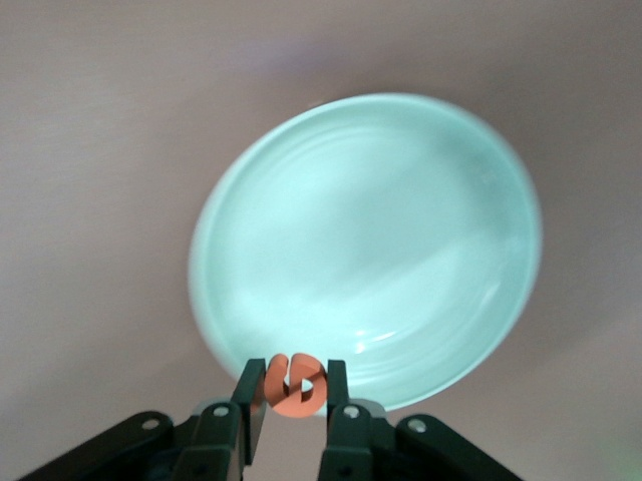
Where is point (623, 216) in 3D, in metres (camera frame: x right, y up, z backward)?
(0.194, 0.016, -0.248)

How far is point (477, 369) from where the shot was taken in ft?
0.919

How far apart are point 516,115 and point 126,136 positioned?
0.213 meters

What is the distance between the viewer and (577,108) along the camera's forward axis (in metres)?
0.221

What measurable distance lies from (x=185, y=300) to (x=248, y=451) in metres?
0.128

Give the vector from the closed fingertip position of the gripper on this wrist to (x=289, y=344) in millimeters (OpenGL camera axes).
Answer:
(-11, -4, -79)

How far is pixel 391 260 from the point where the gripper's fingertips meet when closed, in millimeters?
100

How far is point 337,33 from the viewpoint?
19.5 centimetres

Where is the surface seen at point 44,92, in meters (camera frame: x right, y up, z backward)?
(-0.137, 0.074, -0.189)

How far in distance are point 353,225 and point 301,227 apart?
0.030 m

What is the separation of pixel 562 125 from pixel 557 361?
6.75 inches

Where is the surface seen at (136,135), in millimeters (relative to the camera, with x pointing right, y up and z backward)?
(-97, 55, -201)

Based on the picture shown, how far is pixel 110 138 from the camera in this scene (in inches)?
7.87

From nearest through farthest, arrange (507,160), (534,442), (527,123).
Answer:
(507,160), (527,123), (534,442)

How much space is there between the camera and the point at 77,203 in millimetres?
209

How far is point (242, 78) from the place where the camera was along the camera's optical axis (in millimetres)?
197

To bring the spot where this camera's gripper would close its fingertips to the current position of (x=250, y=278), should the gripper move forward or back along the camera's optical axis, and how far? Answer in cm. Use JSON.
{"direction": "forward", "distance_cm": 6.2}

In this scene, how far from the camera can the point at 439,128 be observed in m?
0.200

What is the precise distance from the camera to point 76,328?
234mm

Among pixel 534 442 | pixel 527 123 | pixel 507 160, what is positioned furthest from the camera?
pixel 534 442

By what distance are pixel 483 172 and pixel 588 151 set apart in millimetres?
76

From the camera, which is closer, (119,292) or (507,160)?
(507,160)

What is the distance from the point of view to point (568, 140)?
22.7 centimetres

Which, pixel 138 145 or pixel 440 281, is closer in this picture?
pixel 138 145

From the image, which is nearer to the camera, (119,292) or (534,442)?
(119,292)

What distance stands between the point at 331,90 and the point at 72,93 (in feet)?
0.425

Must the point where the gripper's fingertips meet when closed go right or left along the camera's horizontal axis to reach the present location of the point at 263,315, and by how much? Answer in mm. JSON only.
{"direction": "left", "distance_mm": 26}
